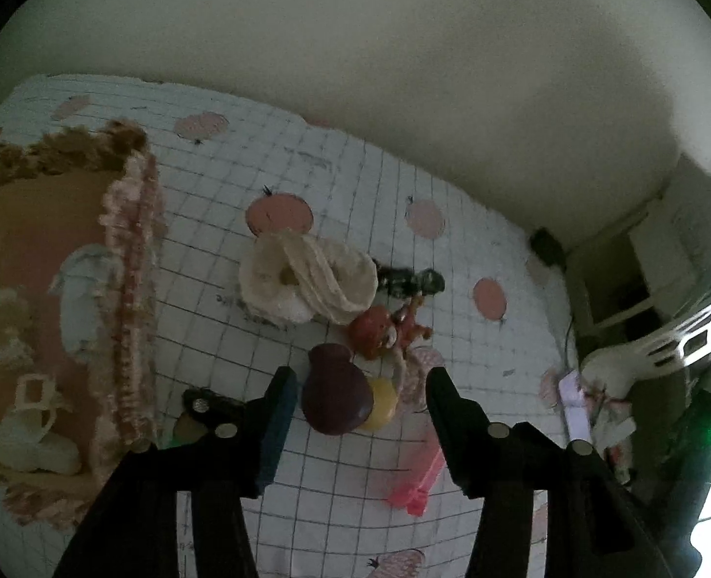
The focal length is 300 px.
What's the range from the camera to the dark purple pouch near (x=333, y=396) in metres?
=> 0.195
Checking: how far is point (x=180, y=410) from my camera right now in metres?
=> 0.185
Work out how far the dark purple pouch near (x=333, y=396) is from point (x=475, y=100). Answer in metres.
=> 0.447
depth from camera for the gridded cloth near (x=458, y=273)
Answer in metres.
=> 0.373
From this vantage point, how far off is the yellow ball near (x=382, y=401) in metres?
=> 0.212
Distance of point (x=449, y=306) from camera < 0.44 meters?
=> yes
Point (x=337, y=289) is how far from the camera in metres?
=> 0.229
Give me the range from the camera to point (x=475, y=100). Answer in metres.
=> 0.365
